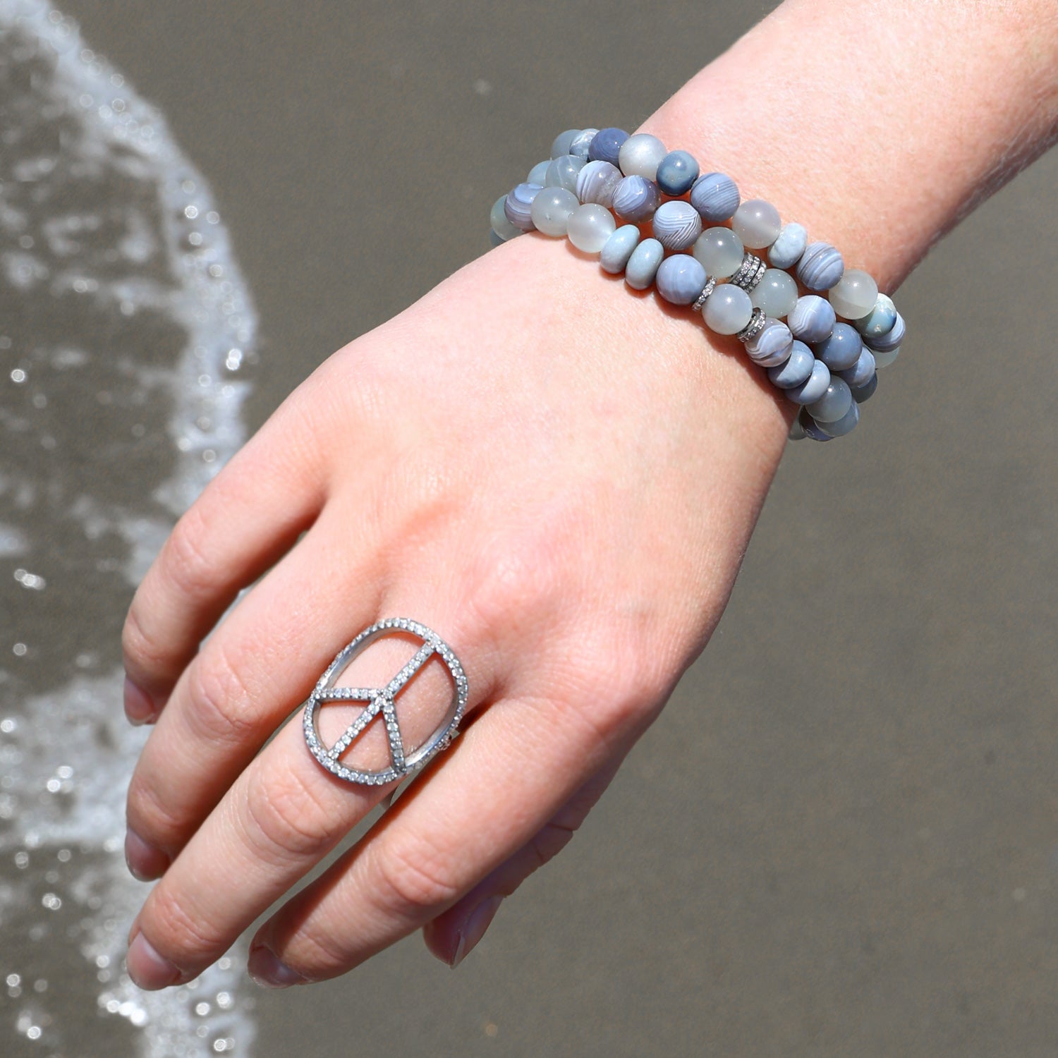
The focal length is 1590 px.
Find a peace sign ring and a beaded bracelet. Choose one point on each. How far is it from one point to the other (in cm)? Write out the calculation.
Peace sign ring: pixel (384, 706), depth ~ 26.9 cm
Beaded bracelet: pixel (716, 264), depth ~ 28.3 cm
Difference in the image plane ~ 9.6 cm
Depth difference = 28.3 - 26.9 = 1.4 cm
Distance = sqrt(difference in the image plane**2 + depth difference**2) = sqrt(9.6**2 + 1.4**2) = 9.7 cm
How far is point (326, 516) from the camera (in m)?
0.279
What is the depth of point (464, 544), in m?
0.274
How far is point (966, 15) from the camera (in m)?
0.298
